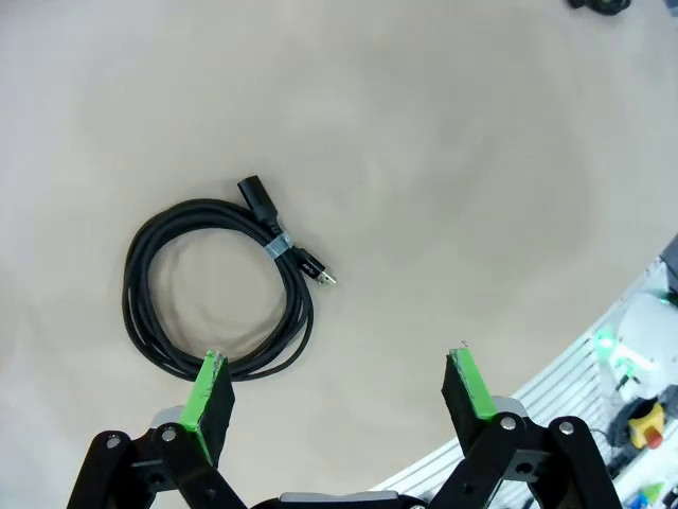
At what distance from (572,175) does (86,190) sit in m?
0.41

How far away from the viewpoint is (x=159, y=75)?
231 mm

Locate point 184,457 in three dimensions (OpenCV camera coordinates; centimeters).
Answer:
(-3.9, 4.9, 8.2)

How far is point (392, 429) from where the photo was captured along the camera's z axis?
31.7 cm

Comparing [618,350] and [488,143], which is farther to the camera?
[618,350]

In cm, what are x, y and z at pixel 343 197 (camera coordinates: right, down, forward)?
(0.4, -4.5, 27.3)

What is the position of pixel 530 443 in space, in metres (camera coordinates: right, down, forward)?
(0.053, 0.050, 0.088)

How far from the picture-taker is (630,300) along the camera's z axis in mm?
540

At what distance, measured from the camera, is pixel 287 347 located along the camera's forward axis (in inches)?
11.19

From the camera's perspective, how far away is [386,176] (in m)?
0.28

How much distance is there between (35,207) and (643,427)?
1008 mm

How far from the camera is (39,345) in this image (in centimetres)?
24.3

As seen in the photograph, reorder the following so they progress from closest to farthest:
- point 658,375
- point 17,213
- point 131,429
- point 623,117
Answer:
point 17,213
point 131,429
point 623,117
point 658,375

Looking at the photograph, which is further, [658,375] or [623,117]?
[658,375]

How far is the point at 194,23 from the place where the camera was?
0.23 metres

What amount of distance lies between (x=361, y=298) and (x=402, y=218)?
0.07m

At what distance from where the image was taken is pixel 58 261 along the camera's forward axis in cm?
23.8

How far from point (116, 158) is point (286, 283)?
154 mm

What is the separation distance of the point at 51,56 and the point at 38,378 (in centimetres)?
26.5

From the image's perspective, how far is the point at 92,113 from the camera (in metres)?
0.23

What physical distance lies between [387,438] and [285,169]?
0.800 ft

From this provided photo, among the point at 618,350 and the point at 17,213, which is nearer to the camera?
the point at 17,213

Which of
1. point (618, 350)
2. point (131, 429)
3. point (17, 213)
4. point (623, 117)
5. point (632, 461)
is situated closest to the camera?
point (17, 213)
